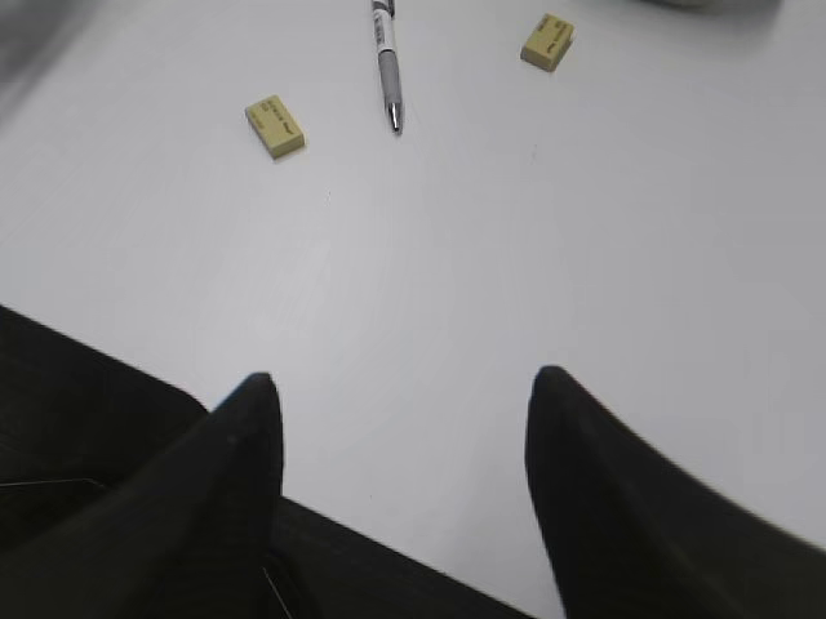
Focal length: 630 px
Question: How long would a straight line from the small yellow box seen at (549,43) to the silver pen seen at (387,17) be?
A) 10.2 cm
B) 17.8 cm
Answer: A)

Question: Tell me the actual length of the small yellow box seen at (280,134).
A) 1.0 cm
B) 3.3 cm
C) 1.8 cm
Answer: B)

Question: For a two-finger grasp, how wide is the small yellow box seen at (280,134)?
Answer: 2.2 cm

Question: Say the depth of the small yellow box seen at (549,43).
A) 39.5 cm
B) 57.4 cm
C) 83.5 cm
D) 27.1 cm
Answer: A)

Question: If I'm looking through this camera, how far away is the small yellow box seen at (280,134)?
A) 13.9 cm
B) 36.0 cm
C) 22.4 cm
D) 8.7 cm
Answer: B)

